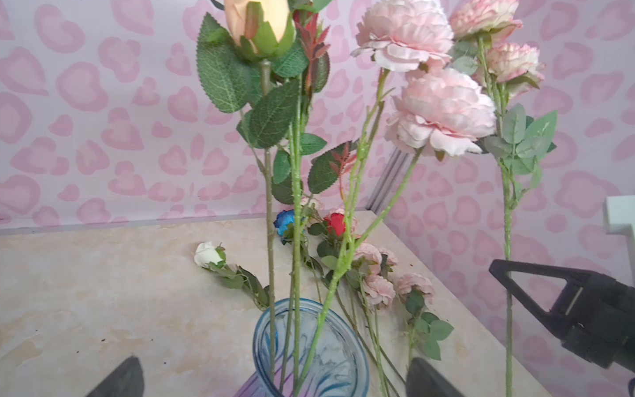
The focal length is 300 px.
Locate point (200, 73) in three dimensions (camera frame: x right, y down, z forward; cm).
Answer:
(-7.8, -7.7, 18.7)

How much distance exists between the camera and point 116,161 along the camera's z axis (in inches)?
19.83

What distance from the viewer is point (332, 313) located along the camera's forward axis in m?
0.284

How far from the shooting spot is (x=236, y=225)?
67.5 cm

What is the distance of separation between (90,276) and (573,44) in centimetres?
97.4

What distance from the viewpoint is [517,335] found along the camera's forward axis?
0.744 metres

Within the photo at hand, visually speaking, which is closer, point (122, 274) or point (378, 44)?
point (378, 44)

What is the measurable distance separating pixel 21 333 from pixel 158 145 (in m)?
0.343

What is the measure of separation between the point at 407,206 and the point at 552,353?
0.436m

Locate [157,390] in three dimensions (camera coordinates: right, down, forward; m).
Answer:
(-0.211, 0.237, 0.357)

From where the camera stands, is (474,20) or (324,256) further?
(324,256)

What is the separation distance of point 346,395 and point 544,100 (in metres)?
0.720

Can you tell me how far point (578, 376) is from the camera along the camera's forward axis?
66.9 cm

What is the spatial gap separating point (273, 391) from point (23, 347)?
0.371m

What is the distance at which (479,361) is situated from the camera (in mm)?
634

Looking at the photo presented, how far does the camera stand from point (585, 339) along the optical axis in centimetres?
28.2

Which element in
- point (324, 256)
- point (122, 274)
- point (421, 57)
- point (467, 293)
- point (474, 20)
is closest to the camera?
point (421, 57)

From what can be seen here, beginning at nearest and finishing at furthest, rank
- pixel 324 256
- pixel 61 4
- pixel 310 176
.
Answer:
pixel 310 176, pixel 61 4, pixel 324 256

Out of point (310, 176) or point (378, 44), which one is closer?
point (378, 44)

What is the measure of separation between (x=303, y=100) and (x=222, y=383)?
375 mm

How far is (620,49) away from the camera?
0.619m

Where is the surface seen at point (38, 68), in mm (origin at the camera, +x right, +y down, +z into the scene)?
(-409, -179, 378)

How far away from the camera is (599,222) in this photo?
25.40 inches
